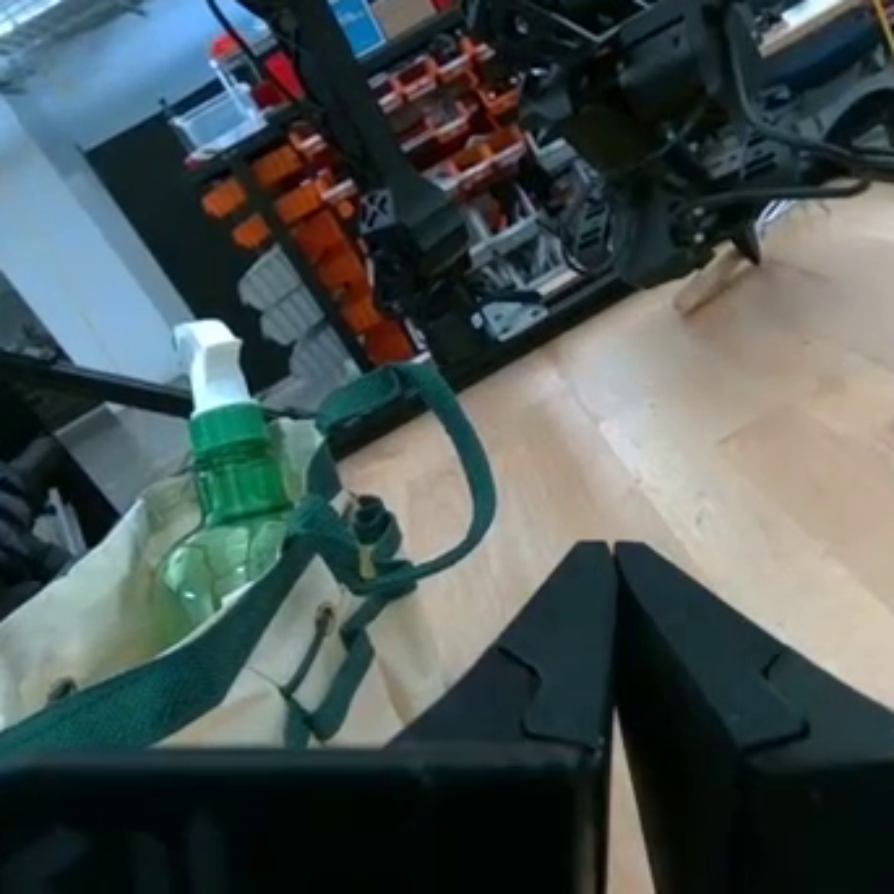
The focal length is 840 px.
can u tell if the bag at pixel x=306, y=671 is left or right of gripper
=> Left, that's it.
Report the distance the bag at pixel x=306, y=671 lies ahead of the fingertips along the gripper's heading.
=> The bag at pixel x=306, y=671: 108 mm.
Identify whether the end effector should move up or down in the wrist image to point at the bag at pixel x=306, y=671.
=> In the picture, down.
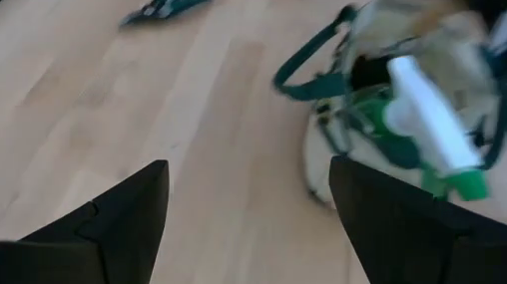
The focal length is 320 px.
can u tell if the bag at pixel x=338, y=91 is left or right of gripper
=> Right, that's it.
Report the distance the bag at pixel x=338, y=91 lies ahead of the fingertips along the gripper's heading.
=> The bag at pixel x=338, y=91: 137 mm.
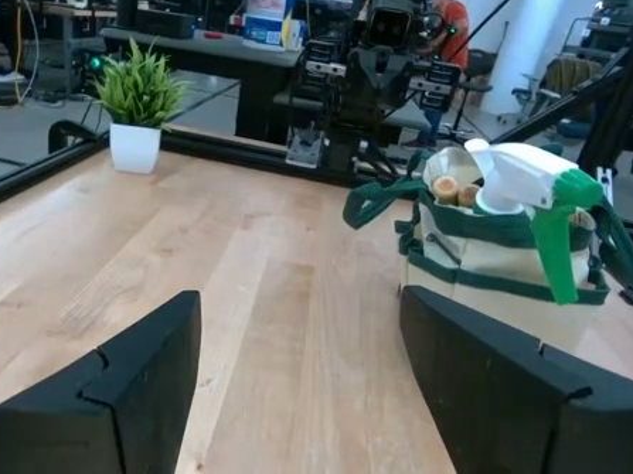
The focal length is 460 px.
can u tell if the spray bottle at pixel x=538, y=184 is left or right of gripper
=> Right, that's it.
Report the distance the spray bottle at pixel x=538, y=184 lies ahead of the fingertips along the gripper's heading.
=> The spray bottle at pixel x=538, y=184: 126 mm.
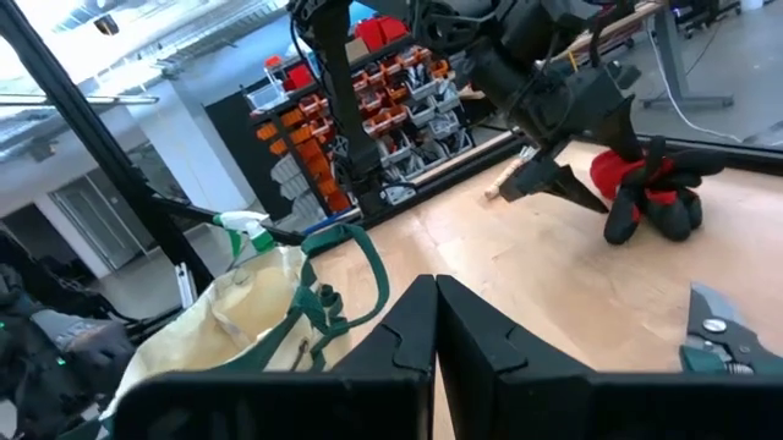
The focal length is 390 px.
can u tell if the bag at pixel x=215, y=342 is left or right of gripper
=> Left, that's it.
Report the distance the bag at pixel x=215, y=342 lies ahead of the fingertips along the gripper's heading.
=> The bag at pixel x=215, y=342: 193 mm.
